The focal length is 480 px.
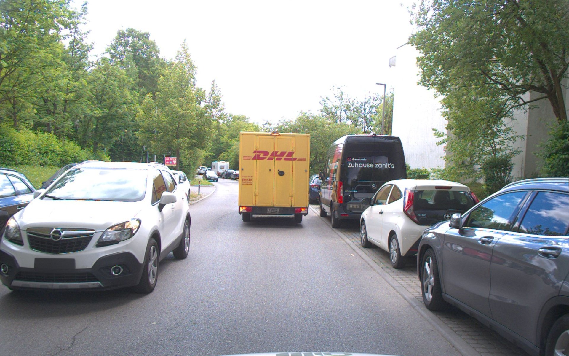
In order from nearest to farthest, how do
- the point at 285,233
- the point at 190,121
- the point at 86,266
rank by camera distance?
1. the point at 86,266
2. the point at 285,233
3. the point at 190,121

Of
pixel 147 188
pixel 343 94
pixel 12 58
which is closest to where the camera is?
pixel 147 188

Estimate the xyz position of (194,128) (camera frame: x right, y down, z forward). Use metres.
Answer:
(-4.95, -2.32, 25.09)

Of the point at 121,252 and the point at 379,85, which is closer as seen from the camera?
the point at 121,252

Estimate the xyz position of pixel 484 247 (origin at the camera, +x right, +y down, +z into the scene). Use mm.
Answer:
(1775, 628, 4340)

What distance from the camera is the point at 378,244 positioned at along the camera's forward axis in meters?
9.34

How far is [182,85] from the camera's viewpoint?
2541 centimetres

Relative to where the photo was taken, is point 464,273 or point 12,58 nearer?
point 464,273

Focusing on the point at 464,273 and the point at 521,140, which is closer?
the point at 464,273

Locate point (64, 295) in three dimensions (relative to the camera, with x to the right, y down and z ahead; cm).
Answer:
(-273, 139, 582)

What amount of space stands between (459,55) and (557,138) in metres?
2.93

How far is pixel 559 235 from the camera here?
3.40 m

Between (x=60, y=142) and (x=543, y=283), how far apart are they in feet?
90.9

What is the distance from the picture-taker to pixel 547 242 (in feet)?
11.6

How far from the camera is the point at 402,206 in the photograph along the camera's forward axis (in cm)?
810

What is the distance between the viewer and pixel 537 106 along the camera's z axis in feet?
47.6

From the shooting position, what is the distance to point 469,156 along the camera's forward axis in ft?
57.7

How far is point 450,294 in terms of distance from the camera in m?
5.17

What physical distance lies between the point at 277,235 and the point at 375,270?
460 centimetres

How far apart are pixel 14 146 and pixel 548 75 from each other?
66.0ft

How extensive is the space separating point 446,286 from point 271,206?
8864 mm

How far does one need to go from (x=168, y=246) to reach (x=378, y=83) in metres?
20.5

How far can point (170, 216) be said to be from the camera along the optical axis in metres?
7.23
